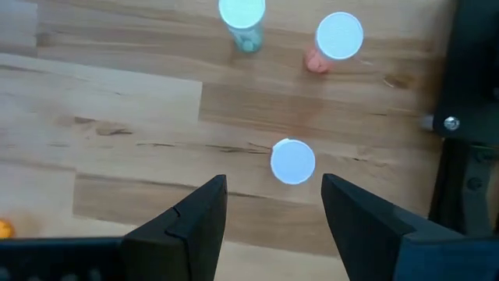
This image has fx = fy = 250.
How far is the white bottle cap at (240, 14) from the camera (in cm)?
14.5
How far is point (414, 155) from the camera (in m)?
0.214
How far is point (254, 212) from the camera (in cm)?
22.1
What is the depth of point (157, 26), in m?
0.208
